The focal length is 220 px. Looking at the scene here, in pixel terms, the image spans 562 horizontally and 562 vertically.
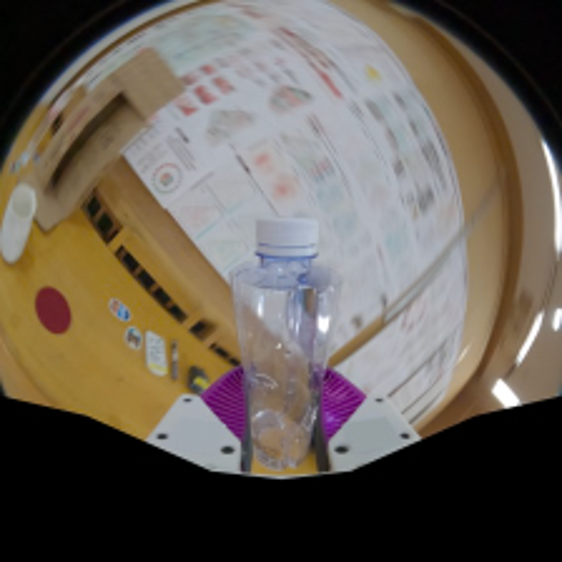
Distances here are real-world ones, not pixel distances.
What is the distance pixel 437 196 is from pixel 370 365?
93.2 centimetres

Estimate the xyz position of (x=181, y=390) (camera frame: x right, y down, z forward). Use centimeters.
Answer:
(-22.4, 24.8, 41.3)

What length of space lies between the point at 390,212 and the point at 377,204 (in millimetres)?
71

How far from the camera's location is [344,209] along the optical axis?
0.664 meters

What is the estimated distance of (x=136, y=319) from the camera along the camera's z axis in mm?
427

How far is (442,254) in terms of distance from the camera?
91.4 cm

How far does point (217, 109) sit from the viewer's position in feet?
1.434

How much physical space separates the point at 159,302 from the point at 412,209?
995 millimetres

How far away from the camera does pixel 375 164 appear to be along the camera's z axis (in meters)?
0.630

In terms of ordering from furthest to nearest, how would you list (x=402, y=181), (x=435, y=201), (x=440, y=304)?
(x=440, y=304) > (x=435, y=201) > (x=402, y=181)

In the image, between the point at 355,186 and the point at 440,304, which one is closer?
the point at 355,186

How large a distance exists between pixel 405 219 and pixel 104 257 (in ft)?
3.351

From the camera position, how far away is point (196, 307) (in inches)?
24.87

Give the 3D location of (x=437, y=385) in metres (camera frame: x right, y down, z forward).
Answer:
(1.771, 1.188, 1.771)

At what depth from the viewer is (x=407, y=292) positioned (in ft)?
3.015

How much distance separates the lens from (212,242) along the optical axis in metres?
0.583

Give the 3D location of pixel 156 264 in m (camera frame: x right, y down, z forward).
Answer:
(-0.355, -0.044, 0.555)

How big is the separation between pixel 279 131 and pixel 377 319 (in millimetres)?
845

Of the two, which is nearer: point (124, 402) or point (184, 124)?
point (124, 402)

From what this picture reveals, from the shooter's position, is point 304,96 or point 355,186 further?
point 355,186

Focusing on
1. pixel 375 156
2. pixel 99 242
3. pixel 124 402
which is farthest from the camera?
pixel 375 156

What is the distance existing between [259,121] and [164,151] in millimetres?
271

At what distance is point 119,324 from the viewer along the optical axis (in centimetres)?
35.9
